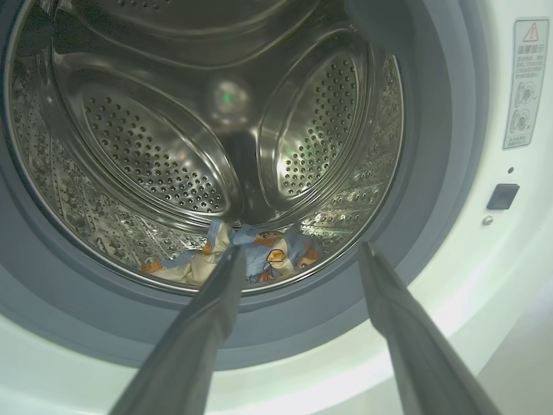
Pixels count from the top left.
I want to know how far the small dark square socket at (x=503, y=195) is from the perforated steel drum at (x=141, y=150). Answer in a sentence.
A straight line from the small dark square socket at (x=503, y=195) to the perforated steel drum at (x=141, y=150) would be 52.5 cm long.
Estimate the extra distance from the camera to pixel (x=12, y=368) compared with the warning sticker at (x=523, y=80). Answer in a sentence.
The distance from the camera to pixel (x=12, y=368) exceeds that to the warning sticker at (x=523, y=80) by 4.4 cm.
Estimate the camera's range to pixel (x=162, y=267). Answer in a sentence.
The z-distance from the camera to pixel (x=162, y=267) is 39.5 cm.
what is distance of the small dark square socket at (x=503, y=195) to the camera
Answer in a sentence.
The estimated depth of the small dark square socket at (x=503, y=195) from the camera is 20.1 cm.
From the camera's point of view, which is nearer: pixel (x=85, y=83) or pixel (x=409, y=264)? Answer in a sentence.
Pixel (x=85, y=83) and pixel (x=409, y=264) differ in depth, and the closer of them is pixel (x=409, y=264).
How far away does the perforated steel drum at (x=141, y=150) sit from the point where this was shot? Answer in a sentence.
The scene depth at the perforated steel drum at (x=141, y=150) is 51.6 cm.
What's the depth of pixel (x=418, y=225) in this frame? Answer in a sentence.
Relative to the camera, pixel (x=418, y=225) sits at a depth of 21.1 cm.
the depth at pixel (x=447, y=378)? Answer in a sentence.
From where the picture was taken, pixel (x=447, y=378) is about 5.1 cm away.
